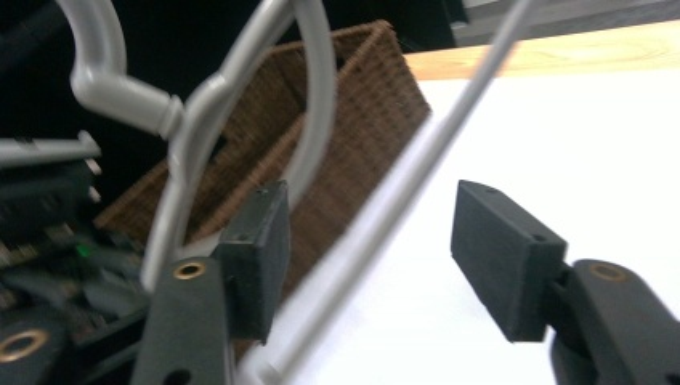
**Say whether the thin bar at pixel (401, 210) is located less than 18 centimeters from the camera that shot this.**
No

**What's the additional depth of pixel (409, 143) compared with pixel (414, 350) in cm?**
About 14.7 centimeters

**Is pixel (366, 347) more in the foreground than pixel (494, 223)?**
No

